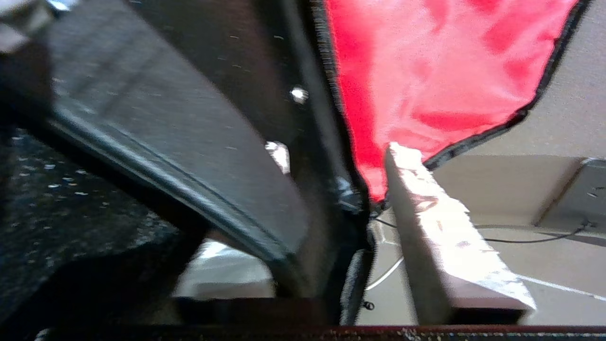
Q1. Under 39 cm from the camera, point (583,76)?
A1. yes

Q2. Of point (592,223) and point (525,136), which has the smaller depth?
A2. point (525,136)

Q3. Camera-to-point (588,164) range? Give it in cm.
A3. 32.4

